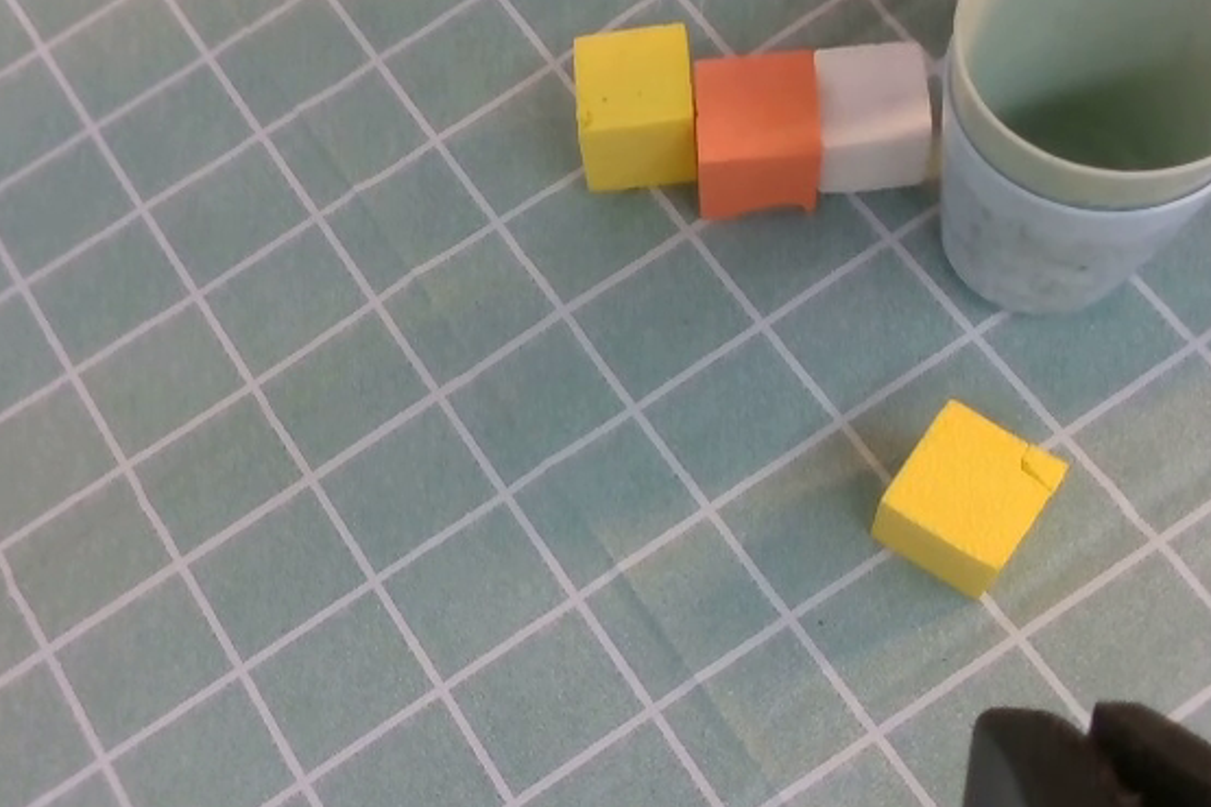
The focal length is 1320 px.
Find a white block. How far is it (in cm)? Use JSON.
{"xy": [876, 101], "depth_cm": 39.4}
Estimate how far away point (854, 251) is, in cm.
41.6
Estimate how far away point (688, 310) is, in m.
0.418
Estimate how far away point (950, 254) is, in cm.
39.7
